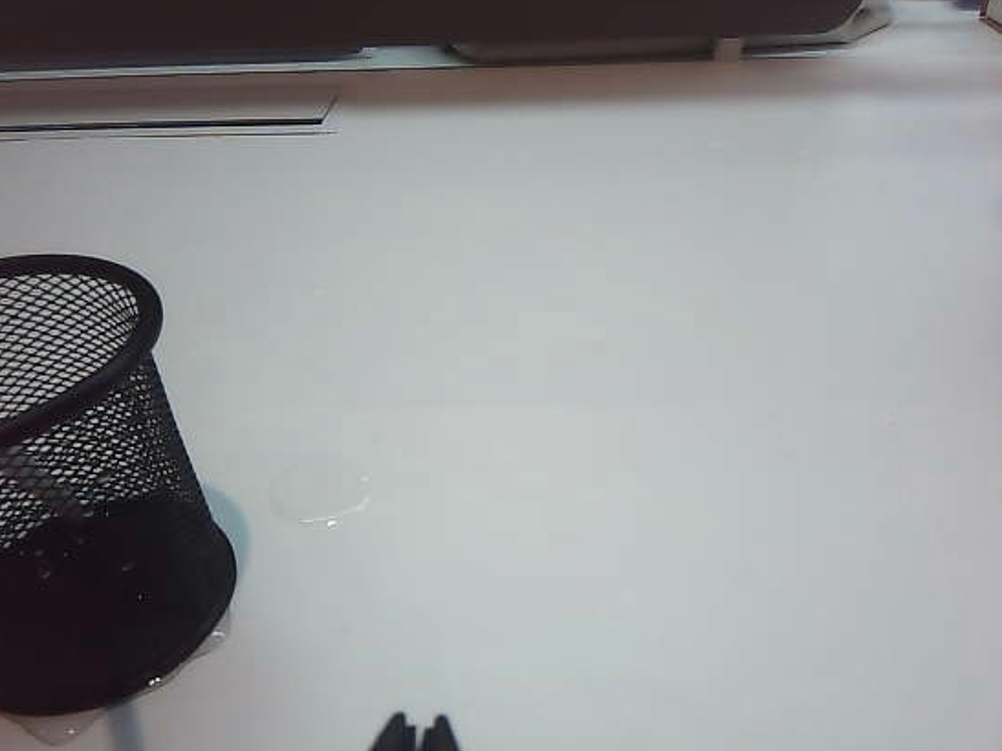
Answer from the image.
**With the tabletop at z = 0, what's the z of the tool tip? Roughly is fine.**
12 centimetres.

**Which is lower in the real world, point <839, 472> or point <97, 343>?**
Point <839, 472>.

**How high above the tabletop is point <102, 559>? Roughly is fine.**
4 centimetres.

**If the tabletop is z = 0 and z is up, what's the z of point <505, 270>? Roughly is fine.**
0 centimetres.

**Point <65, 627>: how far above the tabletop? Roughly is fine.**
3 centimetres.

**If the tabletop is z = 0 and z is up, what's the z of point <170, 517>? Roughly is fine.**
4 centimetres.

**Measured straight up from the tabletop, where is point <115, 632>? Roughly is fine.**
2 centimetres.

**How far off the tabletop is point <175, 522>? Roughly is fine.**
4 centimetres.

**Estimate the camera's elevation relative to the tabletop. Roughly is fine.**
20 centimetres.

